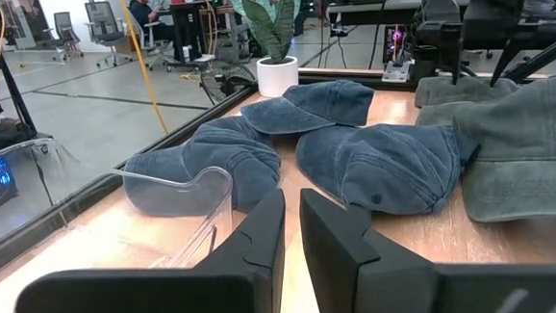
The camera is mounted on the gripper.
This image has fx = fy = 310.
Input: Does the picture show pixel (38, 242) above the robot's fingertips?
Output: No
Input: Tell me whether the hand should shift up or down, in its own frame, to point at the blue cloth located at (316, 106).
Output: Down
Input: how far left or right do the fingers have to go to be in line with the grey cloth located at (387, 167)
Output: 11.6 cm to the right
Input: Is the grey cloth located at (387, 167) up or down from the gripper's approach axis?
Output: Down
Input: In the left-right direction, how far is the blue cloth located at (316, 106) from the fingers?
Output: 7.4 cm to the right
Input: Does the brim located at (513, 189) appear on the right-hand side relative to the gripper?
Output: Yes
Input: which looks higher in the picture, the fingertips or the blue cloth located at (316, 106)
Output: The blue cloth located at (316, 106)
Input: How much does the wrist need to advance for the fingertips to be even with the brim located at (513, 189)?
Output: 16.6 cm
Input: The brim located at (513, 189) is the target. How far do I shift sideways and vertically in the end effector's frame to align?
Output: 23.2 cm to the right, 8.5 cm down
